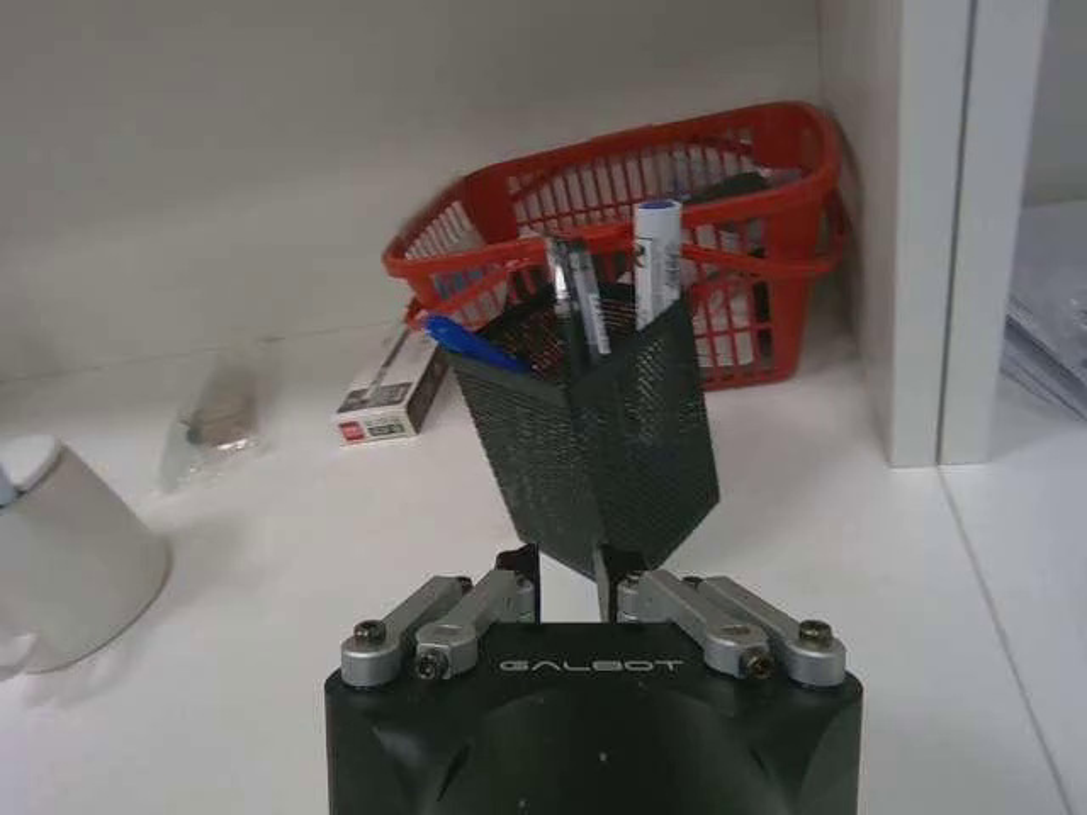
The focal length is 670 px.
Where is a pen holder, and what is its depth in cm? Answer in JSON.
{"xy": [602, 454], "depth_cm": 24.4}
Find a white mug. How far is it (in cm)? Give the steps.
Position in the image: (80, 561)
Opposite edges: (84, 462), (84, 656)
Size in the image = 656 - 462 = 194 px
True size ~ 10.0 cm
Distance from the camera = focal length * true size / size in the image = 670 * 10.0 / 194 = 34.5 cm
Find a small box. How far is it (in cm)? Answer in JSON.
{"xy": [386, 403], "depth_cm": 43.3}
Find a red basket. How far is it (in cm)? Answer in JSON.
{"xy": [469, 255], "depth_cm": 34.1}
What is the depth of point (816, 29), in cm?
40.1
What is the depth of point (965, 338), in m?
0.26
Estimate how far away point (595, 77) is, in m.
0.44
